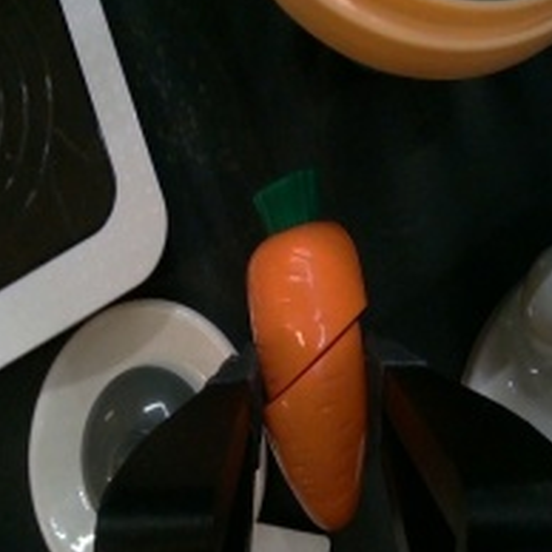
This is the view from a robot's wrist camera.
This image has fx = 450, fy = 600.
distance from camera to pixel x=64, y=58 (inches) = 7
pixel x=536, y=132 camera distance (inches) = 8
range to pixel x=177, y=58 (inches) = 8
